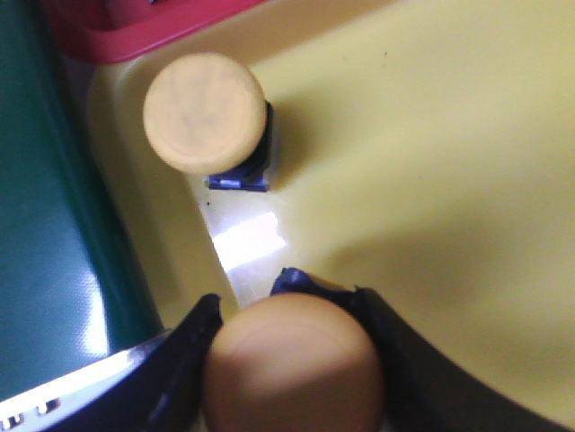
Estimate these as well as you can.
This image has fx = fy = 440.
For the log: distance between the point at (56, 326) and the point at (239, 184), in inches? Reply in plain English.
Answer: Roughly 3.2 inches in a straight line.
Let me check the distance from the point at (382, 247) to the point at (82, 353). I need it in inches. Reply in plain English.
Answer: Around 5.0 inches.
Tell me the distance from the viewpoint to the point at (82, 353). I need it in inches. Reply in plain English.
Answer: I'd say 5.5 inches.
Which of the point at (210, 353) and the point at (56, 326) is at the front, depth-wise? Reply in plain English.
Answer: the point at (210, 353)
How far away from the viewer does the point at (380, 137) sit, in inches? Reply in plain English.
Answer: That's 8.2 inches.
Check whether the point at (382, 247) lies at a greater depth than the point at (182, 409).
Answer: Yep.
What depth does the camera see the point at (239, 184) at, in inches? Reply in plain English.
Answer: About 7.1 inches.
